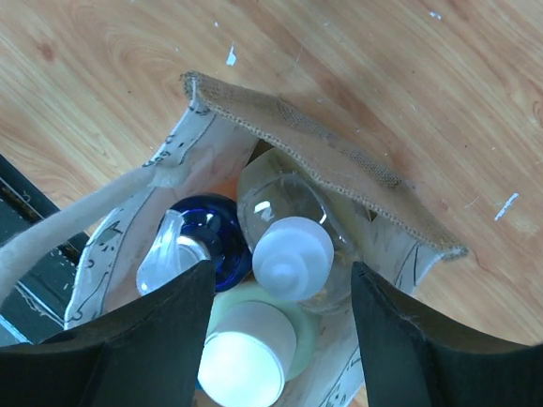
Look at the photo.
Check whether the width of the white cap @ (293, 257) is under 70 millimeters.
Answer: Yes
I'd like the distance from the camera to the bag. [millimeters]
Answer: About 187 millimeters
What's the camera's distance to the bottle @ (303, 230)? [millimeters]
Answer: About 138 millimeters
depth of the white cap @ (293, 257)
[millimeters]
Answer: About 135 millimeters
